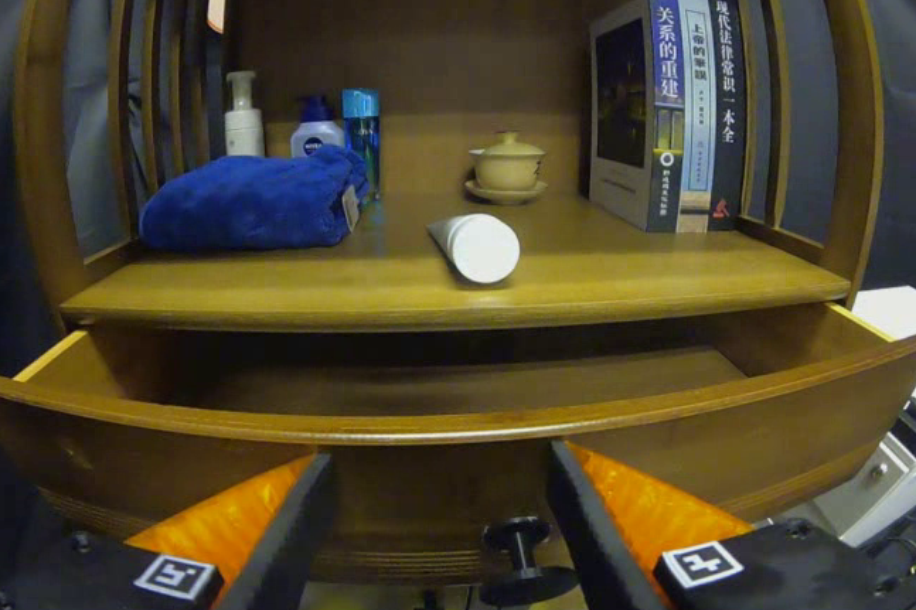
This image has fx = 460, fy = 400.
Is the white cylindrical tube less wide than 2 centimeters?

No

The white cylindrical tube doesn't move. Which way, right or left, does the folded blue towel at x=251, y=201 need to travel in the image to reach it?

right

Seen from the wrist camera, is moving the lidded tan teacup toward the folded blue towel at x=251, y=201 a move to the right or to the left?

left

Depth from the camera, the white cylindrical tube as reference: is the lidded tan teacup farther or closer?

farther

